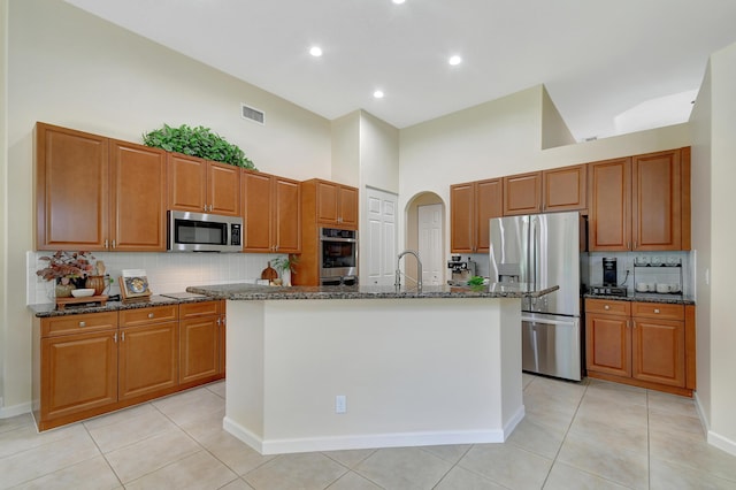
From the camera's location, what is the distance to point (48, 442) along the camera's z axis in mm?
2389

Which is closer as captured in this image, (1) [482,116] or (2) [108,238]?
(2) [108,238]

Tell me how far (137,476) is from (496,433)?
2.32 metres

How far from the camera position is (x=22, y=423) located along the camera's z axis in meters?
2.64

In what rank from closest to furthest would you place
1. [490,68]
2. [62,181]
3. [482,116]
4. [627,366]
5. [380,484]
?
1. [380,484]
2. [62,181]
3. [627,366]
4. [490,68]
5. [482,116]

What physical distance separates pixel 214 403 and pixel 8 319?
180 cm

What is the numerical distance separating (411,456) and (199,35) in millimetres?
4338

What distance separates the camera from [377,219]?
5.57m

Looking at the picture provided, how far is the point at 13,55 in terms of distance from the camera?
2.80 metres

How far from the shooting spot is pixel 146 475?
2.02m

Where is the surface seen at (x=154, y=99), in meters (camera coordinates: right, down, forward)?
(-2.30, -1.57, 3.61)

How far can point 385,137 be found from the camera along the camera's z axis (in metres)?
5.76

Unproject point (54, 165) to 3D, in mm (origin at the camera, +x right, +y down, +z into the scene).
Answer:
(-2541, -648, 2709)

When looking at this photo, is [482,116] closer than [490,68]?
No

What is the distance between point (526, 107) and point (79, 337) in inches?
219

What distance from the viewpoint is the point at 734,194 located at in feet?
7.58

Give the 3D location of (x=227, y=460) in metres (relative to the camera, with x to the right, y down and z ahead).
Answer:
(-0.91, 1.39, 2.16)

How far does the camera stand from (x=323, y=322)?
2279 mm

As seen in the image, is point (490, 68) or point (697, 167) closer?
point (697, 167)

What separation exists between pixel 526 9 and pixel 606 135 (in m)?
4.54

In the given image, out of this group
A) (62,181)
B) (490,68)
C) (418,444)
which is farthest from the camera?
(490,68)

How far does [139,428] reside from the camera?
2.60 meters

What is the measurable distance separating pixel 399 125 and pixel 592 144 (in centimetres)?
299
